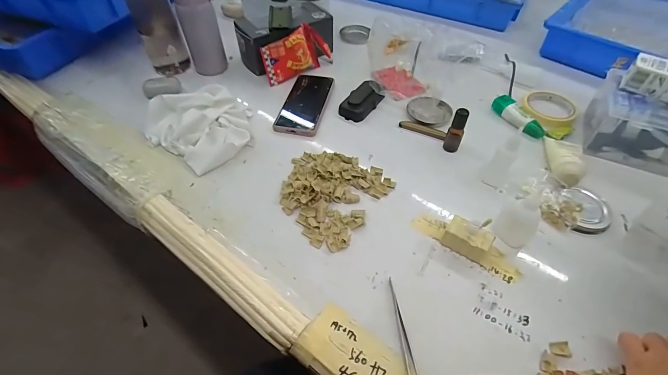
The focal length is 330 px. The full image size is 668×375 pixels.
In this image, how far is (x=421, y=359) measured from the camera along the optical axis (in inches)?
13.26

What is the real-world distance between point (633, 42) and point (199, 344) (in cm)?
145.9

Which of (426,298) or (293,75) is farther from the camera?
(293,75)

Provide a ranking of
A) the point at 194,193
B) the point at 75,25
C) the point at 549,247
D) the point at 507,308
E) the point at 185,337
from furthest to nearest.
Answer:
the point at 185,337, the point at 75,25, the point at 194,193, the point at 549,247, the point at 507,308

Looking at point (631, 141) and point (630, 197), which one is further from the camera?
point (631, 141)

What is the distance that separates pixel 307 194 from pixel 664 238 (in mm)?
461

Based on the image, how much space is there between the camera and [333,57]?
0.729m

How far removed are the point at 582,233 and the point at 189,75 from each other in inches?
29.03

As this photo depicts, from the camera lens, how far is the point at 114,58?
0.701 metres

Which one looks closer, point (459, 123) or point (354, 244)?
point (354, 244)

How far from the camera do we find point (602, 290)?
39.1cm

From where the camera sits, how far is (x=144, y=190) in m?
0.483

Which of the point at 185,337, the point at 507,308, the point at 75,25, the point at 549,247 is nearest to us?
the point at 507,308

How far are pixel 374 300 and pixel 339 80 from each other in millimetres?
448

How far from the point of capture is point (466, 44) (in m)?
0.690

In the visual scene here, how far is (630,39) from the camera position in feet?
2.490

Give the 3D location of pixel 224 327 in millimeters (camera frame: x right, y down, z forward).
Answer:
(-376, 482, 1143)

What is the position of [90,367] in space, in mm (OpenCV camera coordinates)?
(-753, 558, 1028)

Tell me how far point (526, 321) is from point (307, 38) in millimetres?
599

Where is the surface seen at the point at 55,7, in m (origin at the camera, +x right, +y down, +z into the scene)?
(-0.502, -0.325, 0.599)

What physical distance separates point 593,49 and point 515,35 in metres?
0.198

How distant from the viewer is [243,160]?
1.737 ft

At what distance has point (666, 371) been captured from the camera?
0.283 metres
